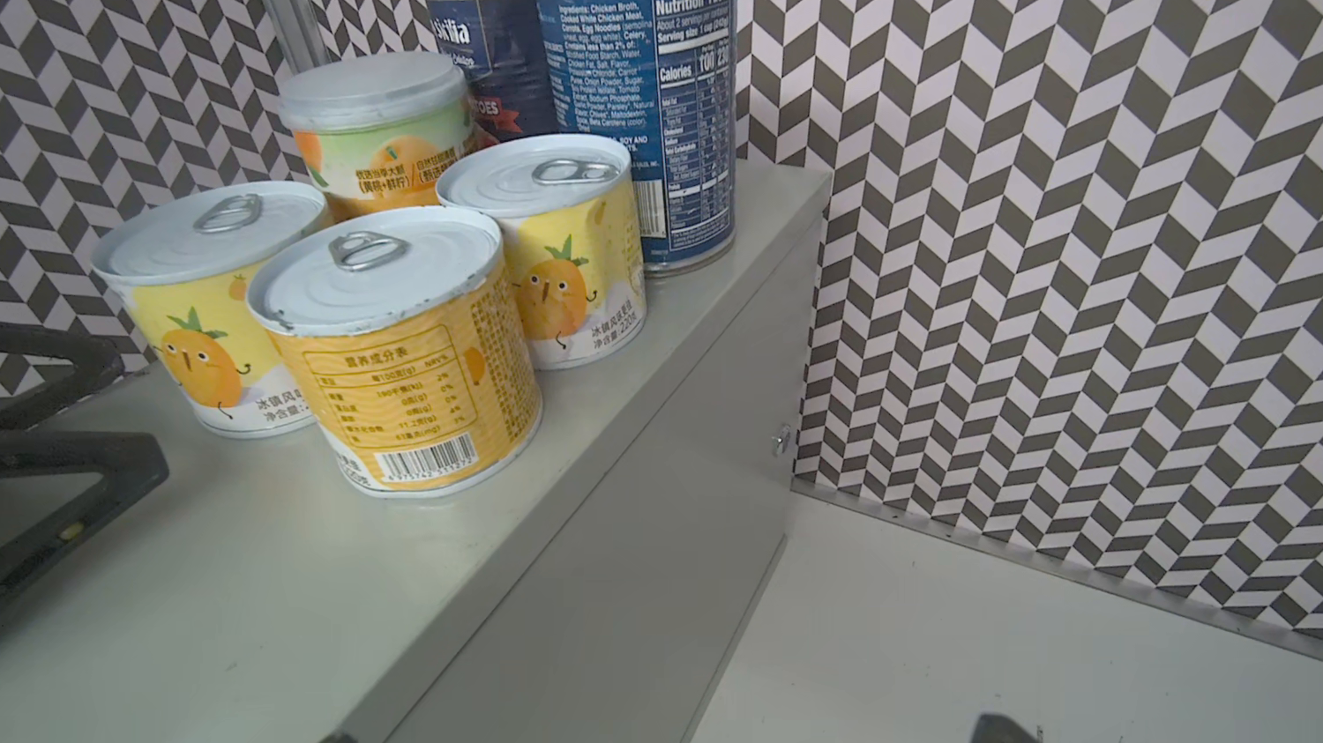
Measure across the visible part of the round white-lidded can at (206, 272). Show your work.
Actual size ~ 8.6 cm
Edge pixels: (196, 416), (212, 190)
Size in the image = sqrt((212 - 196)**2 + (416 - 190)**2) = 227 px
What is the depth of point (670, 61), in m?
0.230
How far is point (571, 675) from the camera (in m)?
0.249
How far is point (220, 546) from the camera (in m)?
0.187
